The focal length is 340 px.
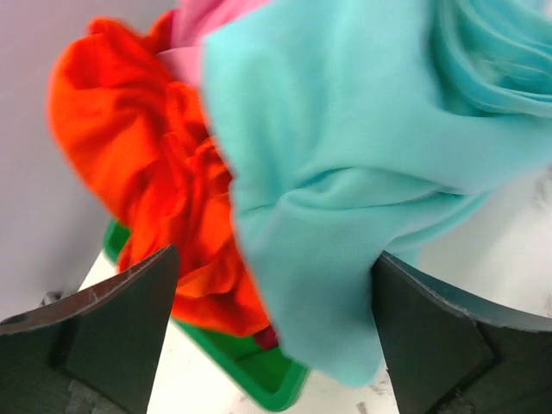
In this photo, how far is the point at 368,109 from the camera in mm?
122

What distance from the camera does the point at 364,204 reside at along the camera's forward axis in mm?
121

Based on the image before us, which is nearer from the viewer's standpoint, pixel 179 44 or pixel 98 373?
pixel 98 373

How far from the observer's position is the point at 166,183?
24.4 centimetres

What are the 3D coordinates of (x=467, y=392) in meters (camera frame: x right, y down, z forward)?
(0.042, 0.040, 0.072)

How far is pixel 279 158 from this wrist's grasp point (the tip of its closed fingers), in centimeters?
4.3

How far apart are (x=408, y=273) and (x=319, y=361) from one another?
58 millimetres

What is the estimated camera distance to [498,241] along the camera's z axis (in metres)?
0.214

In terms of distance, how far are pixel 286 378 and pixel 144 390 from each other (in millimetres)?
119

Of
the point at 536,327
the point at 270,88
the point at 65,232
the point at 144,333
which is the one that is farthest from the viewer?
the point at 65,232

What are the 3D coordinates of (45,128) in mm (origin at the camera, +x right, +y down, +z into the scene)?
(-253, -88, 368)

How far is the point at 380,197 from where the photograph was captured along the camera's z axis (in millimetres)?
121

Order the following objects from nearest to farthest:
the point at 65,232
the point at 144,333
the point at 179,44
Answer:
the point at 144,333 → the point at 179,44 → the point at 65,232

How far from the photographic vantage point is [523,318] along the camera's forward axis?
0.232 feet

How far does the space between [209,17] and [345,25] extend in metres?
0.191

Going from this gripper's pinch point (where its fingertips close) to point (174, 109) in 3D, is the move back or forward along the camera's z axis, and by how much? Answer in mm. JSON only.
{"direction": "forward", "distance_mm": 78}

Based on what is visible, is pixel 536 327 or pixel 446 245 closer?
pixel 536 327

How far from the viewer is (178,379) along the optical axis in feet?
1.098

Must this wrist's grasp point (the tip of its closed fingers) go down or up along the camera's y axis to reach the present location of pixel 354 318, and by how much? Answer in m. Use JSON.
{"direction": "down", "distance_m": 0.024}

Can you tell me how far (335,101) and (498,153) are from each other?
0.063 meters

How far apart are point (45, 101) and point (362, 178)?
1.235 ft

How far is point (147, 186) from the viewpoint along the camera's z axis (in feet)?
0.821

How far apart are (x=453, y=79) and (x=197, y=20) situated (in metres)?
0.231

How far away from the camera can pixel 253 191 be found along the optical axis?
14.0 cm

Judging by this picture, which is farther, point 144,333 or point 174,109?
point 174,109

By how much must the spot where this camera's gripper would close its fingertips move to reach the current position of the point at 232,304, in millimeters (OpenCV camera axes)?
(-31, 55, 117)

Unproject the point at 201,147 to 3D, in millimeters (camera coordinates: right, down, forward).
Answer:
(-46, -38, 213)
